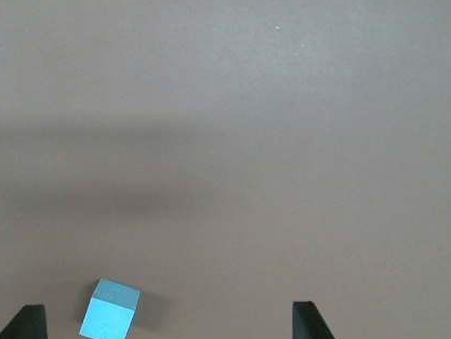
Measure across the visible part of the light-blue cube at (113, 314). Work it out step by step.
Physical size ≈ 6.1 cm
Edge pixels: (88, 305), (131, 320)
Size in pixels = √((131 − 88)² + (320 − 305)²) = 46 px
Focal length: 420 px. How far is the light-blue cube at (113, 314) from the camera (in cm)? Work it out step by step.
Depth = focal length × physical size / size in pixels = 420 × 6.1 / 46 = 55.7 cm
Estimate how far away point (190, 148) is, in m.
0.580
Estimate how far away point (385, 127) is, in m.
0.574
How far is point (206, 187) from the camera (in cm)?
58.9
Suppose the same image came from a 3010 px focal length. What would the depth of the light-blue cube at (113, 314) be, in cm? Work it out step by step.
Depth = focal length × physical size / size in pixels = 3010 × 6.1 / 46 = 399.2 cm
